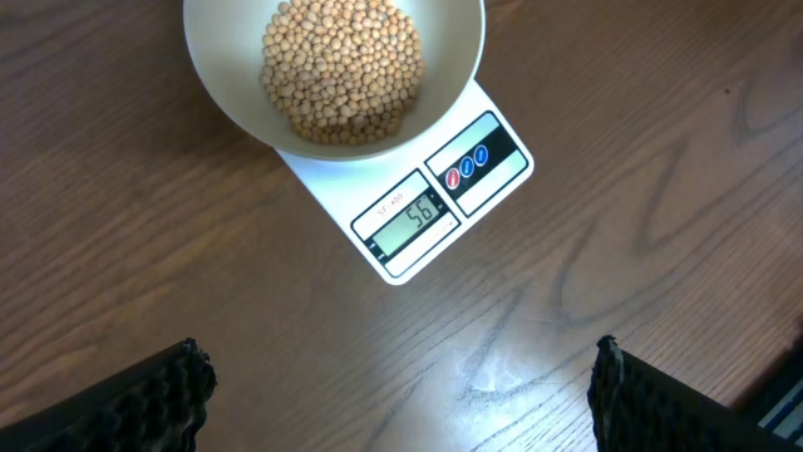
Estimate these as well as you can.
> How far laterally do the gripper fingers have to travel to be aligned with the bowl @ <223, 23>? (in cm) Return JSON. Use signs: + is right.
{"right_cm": -11.1}
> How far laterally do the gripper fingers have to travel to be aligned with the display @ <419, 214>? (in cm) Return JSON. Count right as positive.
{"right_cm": 1.2}
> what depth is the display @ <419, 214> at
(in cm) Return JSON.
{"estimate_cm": 31.1}
